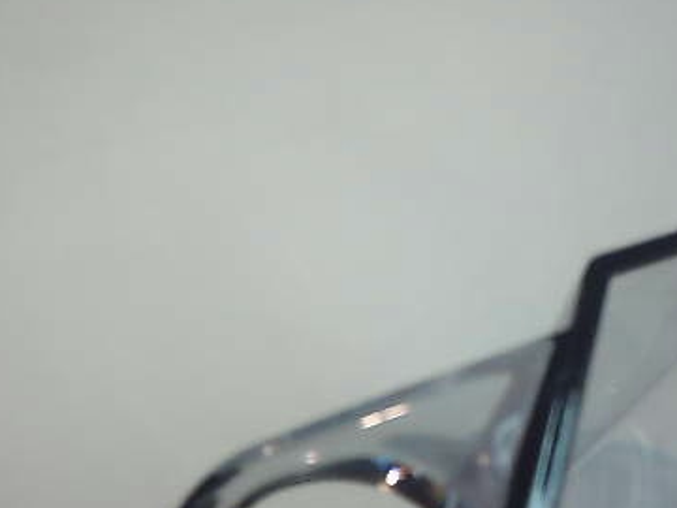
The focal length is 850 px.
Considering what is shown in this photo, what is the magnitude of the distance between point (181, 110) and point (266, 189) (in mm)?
50

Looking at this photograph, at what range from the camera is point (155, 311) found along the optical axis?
230mm

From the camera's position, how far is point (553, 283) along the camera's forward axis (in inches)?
9.16

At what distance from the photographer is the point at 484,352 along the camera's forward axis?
219 mm

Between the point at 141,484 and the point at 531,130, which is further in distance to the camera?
the point at 531,130

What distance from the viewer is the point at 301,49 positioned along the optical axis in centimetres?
30.6

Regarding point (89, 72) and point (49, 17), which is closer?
point (89, 72)

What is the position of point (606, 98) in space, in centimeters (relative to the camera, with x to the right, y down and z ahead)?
(8.7, -5.0, 28.2)

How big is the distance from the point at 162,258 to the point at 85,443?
0.194 ft

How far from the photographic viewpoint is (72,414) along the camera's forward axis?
0.209m

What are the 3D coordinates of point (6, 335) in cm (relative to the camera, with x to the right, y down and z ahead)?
(-8.9, 2.2, 22.6)

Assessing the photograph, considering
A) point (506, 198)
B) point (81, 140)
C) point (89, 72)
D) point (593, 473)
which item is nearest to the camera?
point (593, 473)

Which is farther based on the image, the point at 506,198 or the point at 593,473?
the point at 506,198

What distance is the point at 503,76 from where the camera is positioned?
292 millimetres

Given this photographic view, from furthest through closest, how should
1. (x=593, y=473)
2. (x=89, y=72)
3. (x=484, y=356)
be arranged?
(x=89, y=72), (x=484, y=356), (x=593, y=473)

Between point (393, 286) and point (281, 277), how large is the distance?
0.102 feet

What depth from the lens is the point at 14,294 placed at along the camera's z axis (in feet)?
0.770

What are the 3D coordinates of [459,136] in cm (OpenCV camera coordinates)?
(3.8, -3.7, 27.2)

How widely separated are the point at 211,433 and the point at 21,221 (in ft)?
0.318

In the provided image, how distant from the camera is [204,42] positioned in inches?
12.25

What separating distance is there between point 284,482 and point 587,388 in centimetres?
7.6

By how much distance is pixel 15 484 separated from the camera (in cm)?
19.8

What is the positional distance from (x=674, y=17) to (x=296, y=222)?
0.163 metres
